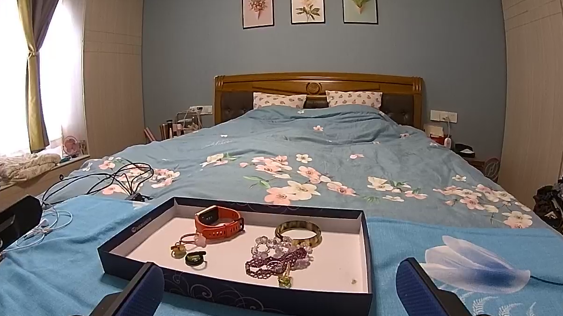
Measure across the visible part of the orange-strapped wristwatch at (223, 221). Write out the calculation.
Actual size ≈ 6.7 cm
Opposite edges: (195, 224), (243, 219)
Apparent size = √((243 − 195)² + (224 − 219)²) = 48 px
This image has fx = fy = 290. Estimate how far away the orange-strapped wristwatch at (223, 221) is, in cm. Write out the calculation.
Distance = focal length × actual size / apparent size = 290 × 6.7 / 48 = 40.5 cm
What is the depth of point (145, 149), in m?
1.32
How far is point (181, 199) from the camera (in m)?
0.45
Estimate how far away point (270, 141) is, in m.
1.22
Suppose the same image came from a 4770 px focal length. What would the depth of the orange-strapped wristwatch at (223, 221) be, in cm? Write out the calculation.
Distance = focal length × actual size / apparent size = 4770 × 6.7 / 48 = 665.8 cm
